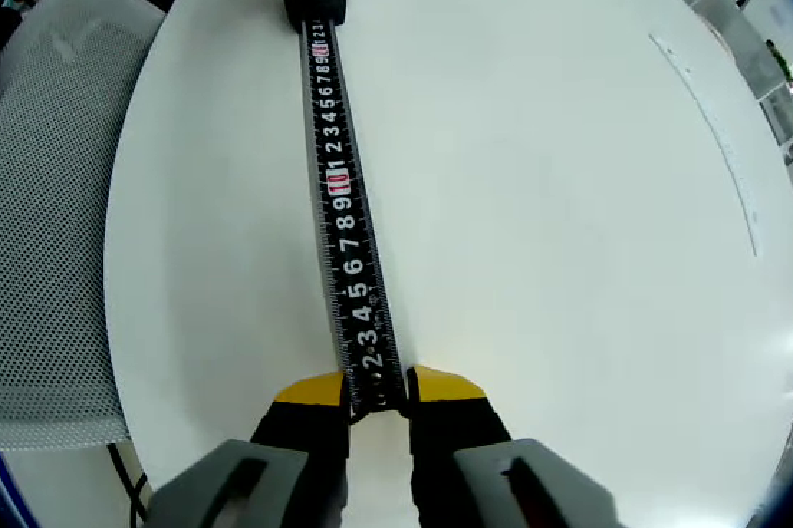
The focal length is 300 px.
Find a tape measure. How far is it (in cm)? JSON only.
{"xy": [356, 297], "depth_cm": 11.6}
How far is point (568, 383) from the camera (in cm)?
12.2
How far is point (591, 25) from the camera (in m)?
0.200
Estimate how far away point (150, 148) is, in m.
0.167
